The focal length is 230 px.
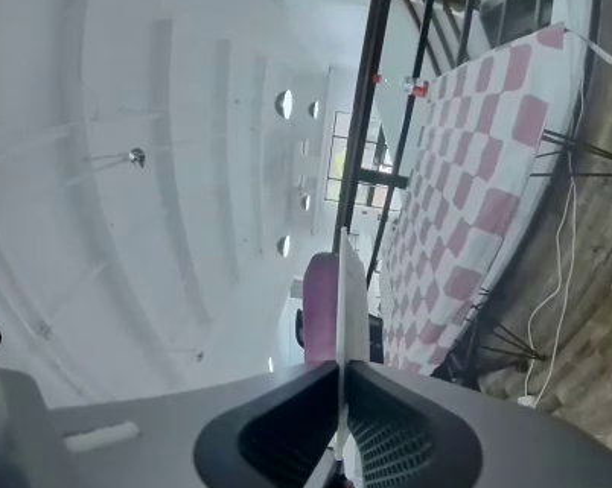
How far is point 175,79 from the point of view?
306.3 centimetres

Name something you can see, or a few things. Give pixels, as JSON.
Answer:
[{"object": "eggplant", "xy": [320, 310]}]

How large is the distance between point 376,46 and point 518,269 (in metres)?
1.356

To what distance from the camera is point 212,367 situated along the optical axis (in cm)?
445.6

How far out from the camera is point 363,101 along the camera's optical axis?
0.915m

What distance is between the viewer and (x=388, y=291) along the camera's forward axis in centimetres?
104.6

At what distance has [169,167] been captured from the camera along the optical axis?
136.92 inches

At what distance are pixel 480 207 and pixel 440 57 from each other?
2416 millimetres

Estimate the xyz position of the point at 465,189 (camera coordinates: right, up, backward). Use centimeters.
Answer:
(37.0, 13.6, -45.8)

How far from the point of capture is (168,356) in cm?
361.4

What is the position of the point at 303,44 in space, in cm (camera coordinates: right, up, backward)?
(-19.0, 390.0, -378.8)

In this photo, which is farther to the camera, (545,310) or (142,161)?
(142,161)

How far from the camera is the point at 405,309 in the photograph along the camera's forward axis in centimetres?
76.8

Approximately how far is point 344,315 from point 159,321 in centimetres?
440.7

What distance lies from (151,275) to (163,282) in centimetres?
26.1

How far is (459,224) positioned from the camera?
18.58 inches

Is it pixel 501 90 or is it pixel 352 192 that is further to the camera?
pixel 352 192

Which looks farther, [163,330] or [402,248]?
[163,330]
